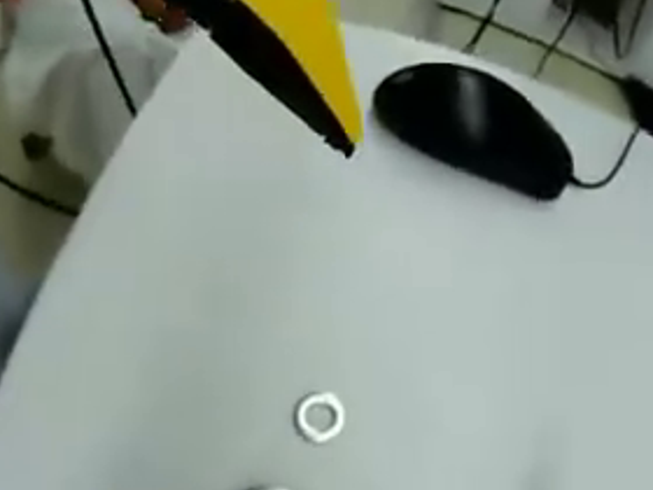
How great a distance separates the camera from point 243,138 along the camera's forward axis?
0.245 meters

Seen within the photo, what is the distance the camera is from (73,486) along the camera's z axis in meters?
0.151

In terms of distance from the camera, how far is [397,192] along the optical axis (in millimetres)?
238

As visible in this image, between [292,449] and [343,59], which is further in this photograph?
[292,449]

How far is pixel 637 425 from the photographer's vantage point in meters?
0.192

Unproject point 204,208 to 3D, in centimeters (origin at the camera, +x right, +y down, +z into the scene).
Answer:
(-5.5, -1.7, 22.1)

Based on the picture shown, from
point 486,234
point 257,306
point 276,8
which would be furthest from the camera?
point 486,234

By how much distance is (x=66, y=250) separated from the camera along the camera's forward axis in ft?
0.664

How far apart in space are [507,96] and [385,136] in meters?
0.069

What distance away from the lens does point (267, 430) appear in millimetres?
173

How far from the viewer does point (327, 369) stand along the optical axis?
0.188 m

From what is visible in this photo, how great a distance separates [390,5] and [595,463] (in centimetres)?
179.0

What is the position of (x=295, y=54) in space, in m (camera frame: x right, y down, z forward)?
(-0.006, -0.043, 0.105)

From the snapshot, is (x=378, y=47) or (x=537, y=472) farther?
(x=378, y=47)

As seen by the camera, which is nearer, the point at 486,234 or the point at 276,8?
the point at 276,8

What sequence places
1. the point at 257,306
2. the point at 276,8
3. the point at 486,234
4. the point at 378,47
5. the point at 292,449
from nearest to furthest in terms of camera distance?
the point at 276,8, the point at 292,449, the point at 257,306, the point at 486,234, the point at 378,47

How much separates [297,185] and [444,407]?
11.9 cm

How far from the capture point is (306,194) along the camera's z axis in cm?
23.1

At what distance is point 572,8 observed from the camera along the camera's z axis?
171.8cm

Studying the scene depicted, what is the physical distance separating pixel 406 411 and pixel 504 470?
0.160 ft

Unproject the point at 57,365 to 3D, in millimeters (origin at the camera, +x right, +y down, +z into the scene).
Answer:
(-109, 46, 175)

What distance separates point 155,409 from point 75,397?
0.034m

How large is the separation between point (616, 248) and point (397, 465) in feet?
0.571
